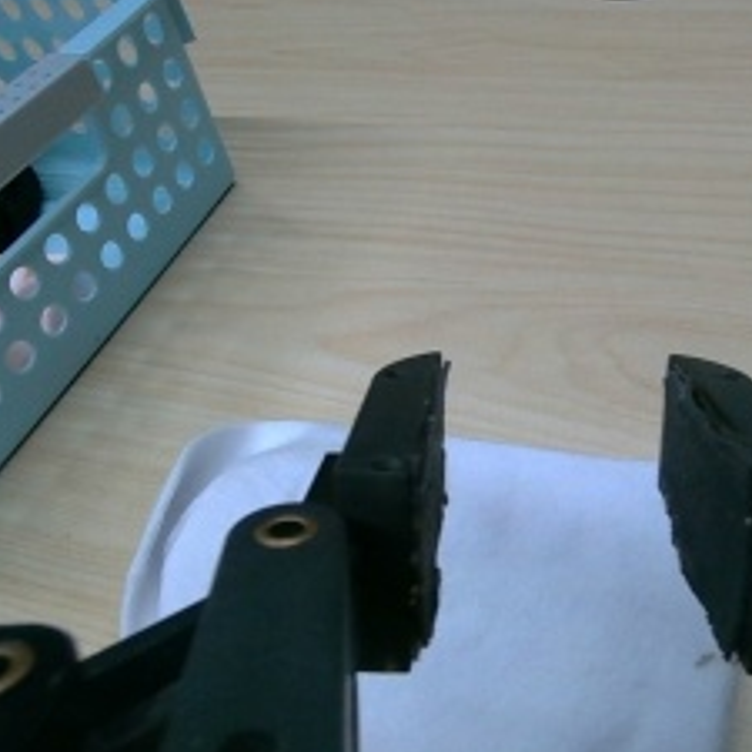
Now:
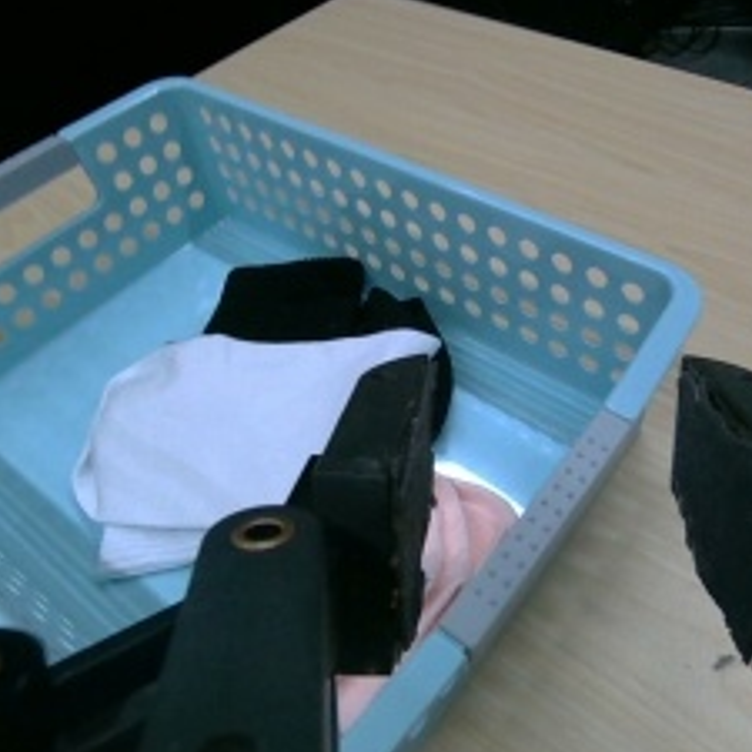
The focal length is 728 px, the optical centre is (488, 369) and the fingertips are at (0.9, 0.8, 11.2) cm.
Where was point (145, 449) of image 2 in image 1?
out of view
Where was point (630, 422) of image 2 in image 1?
[80, 56]
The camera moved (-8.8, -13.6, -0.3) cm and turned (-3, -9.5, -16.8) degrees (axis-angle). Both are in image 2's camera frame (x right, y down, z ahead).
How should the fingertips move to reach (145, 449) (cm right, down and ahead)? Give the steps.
Same point in image 1: out of view, so can't triangulate
Estimated depth ≈ 28.0 cm
Right of the camera = (x − centre x) × depth / focal length = (145 − 488) × 28.0 / 728 = -13.2 cm
Down from the camera = (y − centre y) × depth / focal length = (449 − 369) × 28.0 / 728 = 3.1 cm
Offset = (right, down, depth) − fingertips = (-13.2, 3.1, 28.0) − (0.9, 0.8, 11.2) = (-14.1, 2.3, 16.8) cm
Would the fingertips close on that exact spot? no
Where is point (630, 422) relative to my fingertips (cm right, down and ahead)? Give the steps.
Same point in image 1: (80, 56)
Lens distortion: small
Without the rotation = (80, 56) rotated by (3, 9.5, 16.8) degrees = (322, -53)
Disparity in y = -53 − 422 = -475 px
Pixels from centre = -53 − 369 = -422 px
Depth = (focal length × move down − pixels from centre × move ahead) / disparity = (728 × (-13.6) − (-422) × (-0.3)) / (-475) = (-9900.8 − 126.6) / (-475) = -10027.4 / (-475) = 21.1 cm
Right of the camera = (x − centre x) × depth / focal length = (630 − 488) × 21.1 / 728 = 4.1 cm
Down from the camera = (y − centre y) × depth / focal length = (422 − 369) × 21.1 / 728 = 1.5 cm
Offset = (right, down, depth) − fingertips = (4.1, 1.5, 21.1) − (0.9, 0.8, 11.2) = (3.2, 0.7, 9.9) cm
Would the fingertips close on that exact spot? no
